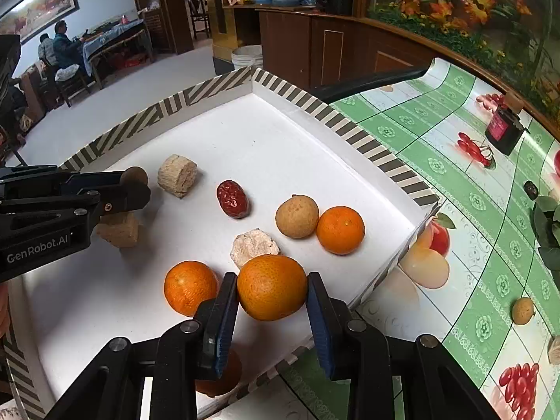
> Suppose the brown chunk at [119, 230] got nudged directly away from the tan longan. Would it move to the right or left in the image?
Left
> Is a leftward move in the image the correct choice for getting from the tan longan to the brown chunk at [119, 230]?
Yes
